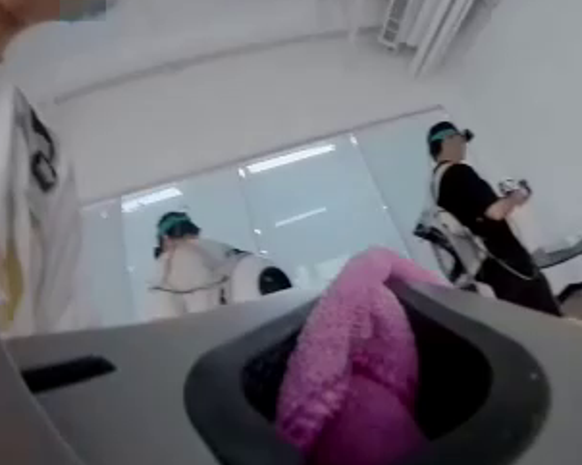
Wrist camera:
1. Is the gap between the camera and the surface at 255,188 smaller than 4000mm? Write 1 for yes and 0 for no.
1
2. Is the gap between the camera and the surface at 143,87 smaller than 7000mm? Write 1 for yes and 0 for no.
1
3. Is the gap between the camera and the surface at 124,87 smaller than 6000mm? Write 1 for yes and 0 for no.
1
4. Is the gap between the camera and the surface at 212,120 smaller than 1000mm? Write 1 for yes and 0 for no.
0
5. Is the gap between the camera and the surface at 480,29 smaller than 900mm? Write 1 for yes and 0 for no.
0
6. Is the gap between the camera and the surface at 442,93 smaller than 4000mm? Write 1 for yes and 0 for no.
1
